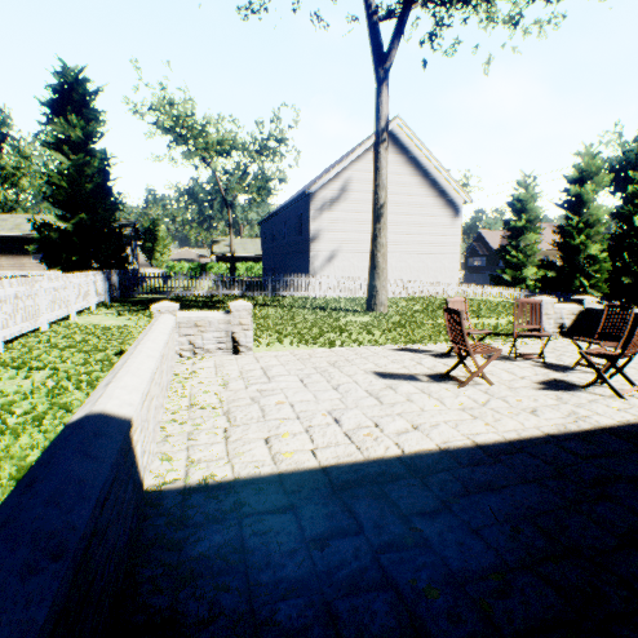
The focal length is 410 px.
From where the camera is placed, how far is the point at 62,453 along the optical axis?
1947 millimetres

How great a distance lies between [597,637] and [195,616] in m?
1.95

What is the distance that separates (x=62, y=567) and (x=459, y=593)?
1900 mm

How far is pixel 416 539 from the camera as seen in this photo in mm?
2571

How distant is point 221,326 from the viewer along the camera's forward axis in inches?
312

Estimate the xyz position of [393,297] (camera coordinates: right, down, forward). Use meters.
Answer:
(4.23, -1.16, 23.38)

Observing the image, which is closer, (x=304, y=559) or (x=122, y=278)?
(x=304, y=559)

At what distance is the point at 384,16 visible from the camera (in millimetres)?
15677

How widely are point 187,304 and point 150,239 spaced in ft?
138

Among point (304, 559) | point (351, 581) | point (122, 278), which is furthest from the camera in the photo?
point (122, 278)

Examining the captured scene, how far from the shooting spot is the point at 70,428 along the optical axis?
236cm

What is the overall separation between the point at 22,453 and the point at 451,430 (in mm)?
4161

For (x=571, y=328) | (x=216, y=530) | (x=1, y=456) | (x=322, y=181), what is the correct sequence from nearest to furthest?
(x=216, y=530), (x=1, y=456), (x=571, y=328), (x=322, y=181)

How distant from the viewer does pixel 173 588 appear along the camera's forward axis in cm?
219

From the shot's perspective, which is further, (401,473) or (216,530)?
(401,473)

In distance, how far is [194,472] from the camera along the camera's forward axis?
11.4 ft

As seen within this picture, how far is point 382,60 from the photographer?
15.1 m

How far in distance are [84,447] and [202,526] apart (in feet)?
3.54

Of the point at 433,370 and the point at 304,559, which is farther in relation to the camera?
the point at 433,370

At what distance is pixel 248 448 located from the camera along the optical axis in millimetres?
3910

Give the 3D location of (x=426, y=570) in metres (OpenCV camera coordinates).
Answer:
(0.62, 1.46, 2.30)

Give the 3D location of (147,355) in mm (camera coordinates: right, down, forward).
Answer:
(-1715, 379, 4201)

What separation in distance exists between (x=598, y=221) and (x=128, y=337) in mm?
30779
